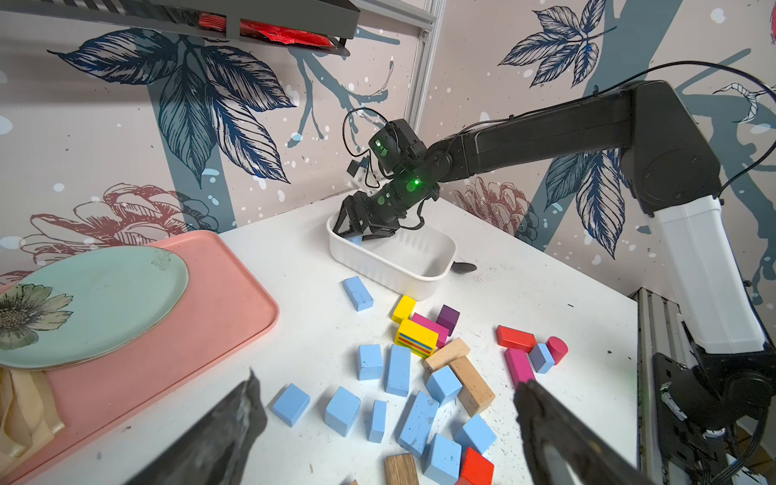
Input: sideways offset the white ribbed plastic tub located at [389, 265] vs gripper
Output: 6 millimeters right.
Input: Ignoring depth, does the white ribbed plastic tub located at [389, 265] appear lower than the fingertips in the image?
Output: No.
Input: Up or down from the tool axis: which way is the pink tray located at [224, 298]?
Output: Move down.
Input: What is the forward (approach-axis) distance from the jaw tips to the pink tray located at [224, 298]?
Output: Something like 269 millimeters.
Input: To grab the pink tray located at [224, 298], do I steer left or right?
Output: That's left.
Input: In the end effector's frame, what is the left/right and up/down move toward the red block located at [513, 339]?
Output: You'd move 208 millimeters right and 253 millimeters down.
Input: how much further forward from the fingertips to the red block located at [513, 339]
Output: Close to 264 millimeters.
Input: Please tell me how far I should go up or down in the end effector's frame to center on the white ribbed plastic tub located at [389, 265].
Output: Go 159 millimeters down.
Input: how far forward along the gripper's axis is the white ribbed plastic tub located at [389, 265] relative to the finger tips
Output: 327 millimeters or so.
